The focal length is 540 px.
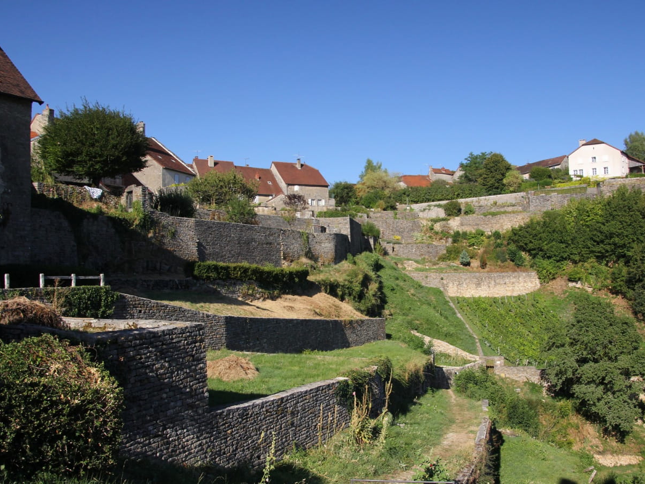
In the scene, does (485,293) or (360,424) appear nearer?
(360,424)

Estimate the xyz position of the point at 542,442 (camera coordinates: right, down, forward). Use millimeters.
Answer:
(7917, 7239, 19212)

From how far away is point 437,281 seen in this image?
34.9 meters

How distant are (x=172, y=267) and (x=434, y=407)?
33.6 ft

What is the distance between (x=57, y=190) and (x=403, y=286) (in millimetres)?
20897

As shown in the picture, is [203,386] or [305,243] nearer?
[203,386]

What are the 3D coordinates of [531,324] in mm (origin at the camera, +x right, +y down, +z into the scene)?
(11578, 4546, 29565)

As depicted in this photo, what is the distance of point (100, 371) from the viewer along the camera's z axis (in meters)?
6.14

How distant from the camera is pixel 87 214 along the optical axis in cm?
1725

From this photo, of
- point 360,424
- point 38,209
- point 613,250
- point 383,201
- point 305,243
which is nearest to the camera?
point 360,424

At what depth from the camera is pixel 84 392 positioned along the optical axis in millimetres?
5846

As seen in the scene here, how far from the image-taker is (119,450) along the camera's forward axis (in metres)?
6.59

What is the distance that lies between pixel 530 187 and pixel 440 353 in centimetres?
2829

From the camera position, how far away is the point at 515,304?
105 ft

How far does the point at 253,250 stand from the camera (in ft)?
77.6

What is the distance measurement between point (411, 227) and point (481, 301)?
11.3 meters

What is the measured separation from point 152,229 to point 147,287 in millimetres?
3848

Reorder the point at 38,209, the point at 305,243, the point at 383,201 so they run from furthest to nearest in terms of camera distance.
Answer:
1. the point at 383,201
2. the point at 305,243
3. the point at 38,209

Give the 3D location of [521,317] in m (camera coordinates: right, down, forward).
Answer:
(11.32, 4.31, 30.42)

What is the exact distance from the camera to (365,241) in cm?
3850

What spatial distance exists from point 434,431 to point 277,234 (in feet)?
42.6

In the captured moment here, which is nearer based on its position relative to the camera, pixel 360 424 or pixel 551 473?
pixel 360 424

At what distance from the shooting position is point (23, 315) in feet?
23.6
